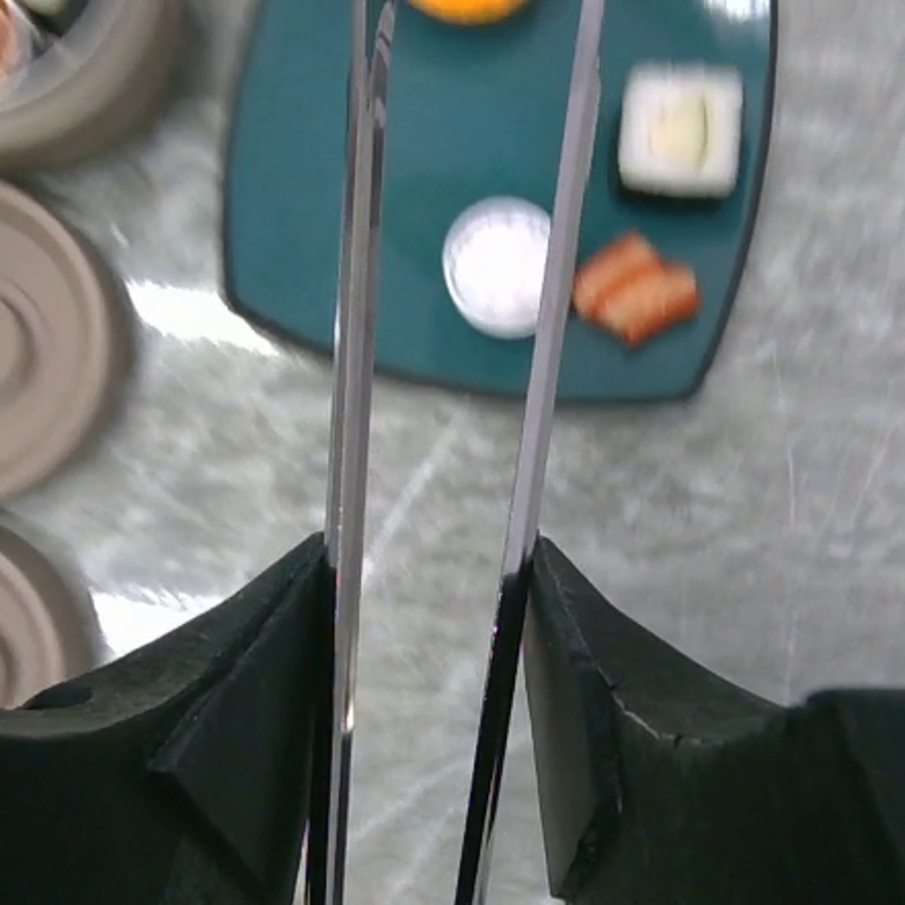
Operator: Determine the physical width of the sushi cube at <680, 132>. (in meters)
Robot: 0.040
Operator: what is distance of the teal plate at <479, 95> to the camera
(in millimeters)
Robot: 287
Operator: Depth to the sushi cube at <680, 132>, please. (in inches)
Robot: 10.5
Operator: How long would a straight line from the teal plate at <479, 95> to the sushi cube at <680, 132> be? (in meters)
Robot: 0.072
